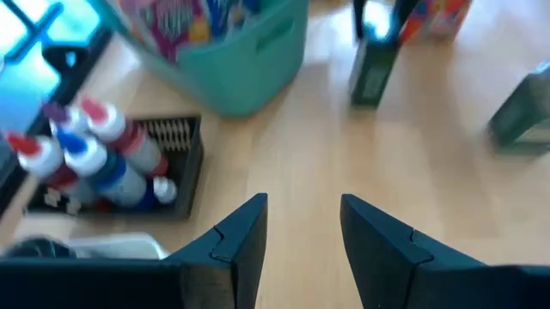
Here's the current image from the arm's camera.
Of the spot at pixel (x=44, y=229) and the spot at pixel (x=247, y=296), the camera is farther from the spot at pixel (x=44, y=229).
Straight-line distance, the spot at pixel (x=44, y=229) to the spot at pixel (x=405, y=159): 0.400 m.
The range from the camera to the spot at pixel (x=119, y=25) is 0.344 m.
